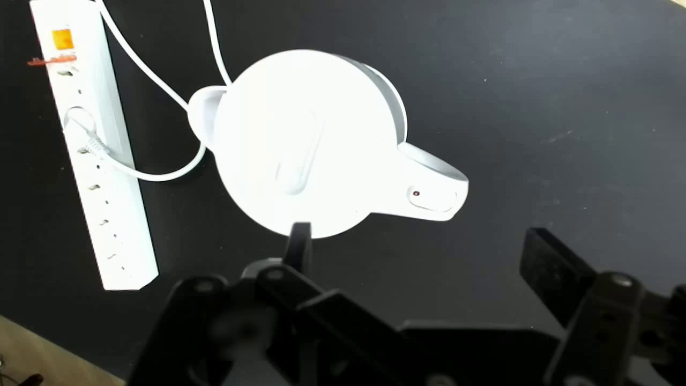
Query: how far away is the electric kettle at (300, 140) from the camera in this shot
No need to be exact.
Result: 25 cm.
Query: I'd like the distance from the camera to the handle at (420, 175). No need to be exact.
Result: 26 cm.
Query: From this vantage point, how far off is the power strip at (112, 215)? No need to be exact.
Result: 47 cm.
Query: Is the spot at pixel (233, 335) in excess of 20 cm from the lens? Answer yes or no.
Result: No.
